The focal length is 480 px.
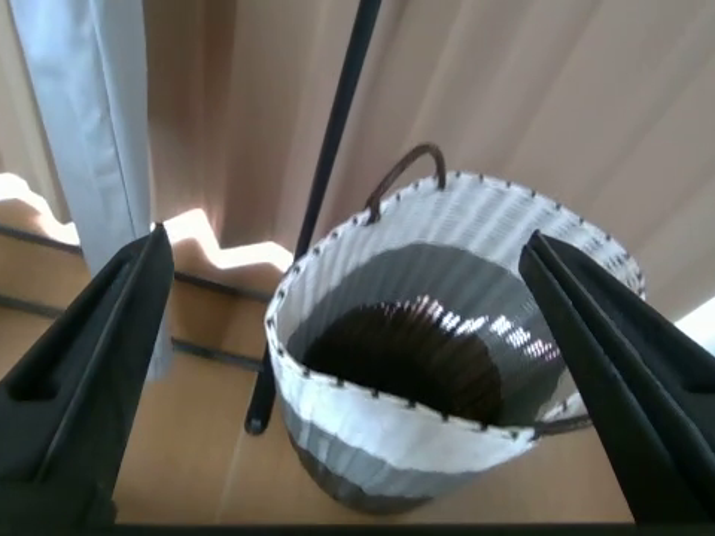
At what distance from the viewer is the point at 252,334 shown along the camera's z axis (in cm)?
92.2

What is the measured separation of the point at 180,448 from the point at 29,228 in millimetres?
544

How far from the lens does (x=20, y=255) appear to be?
2.825 ft

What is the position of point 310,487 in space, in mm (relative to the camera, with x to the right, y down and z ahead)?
(-80, 368, 795)

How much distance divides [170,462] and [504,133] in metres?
0.74

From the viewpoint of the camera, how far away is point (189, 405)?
810 mm

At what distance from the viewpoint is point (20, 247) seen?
2.857 ft

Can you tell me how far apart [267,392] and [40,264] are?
504mm

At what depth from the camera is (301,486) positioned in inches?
31.23

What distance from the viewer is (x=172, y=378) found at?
0.83 meters

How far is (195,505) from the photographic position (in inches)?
28.66

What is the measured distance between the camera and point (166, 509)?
71.1 cm

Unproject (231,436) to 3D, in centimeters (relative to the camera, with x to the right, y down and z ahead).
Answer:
(-21.6, 29.0, 80.3)

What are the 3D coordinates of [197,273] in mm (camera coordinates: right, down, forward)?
(-329, 11, 959)

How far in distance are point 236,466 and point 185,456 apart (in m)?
0.09

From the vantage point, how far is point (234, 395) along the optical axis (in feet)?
2.77

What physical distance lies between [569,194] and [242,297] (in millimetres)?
620
